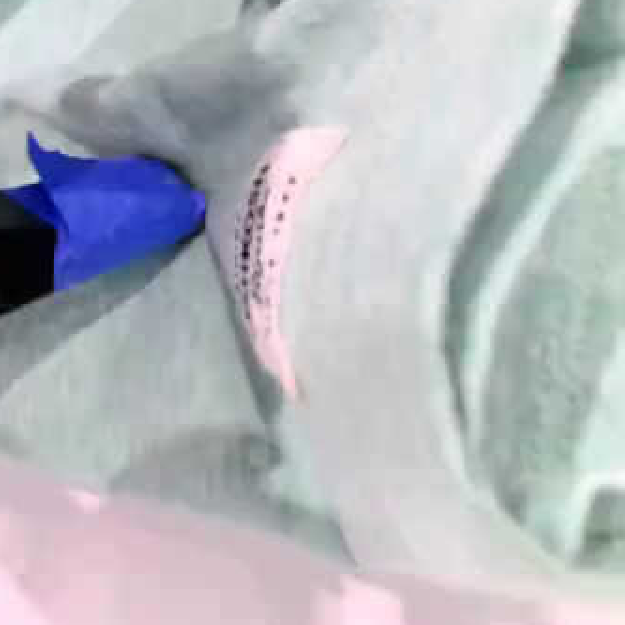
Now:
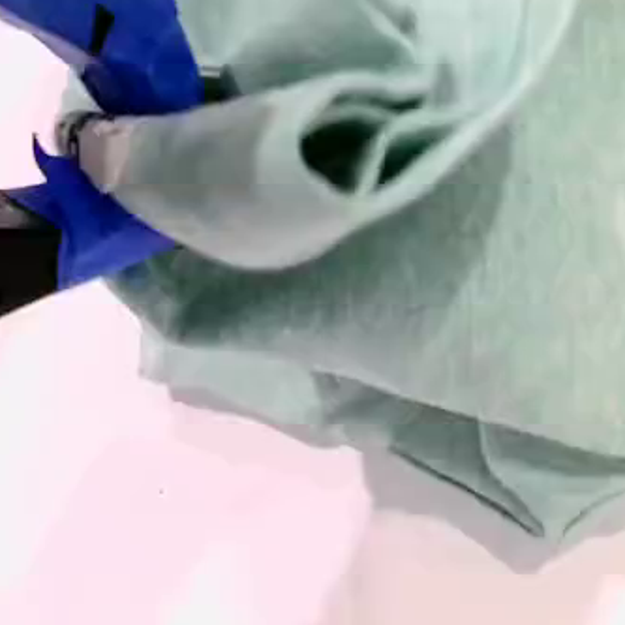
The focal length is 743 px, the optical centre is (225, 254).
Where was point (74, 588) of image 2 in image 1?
out of view
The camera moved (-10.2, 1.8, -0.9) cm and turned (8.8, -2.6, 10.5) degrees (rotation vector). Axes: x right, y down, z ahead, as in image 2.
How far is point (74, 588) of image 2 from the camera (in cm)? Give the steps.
In image 1: out of view, so can't triangulate
Depth by eye ≈ 19.9 cm
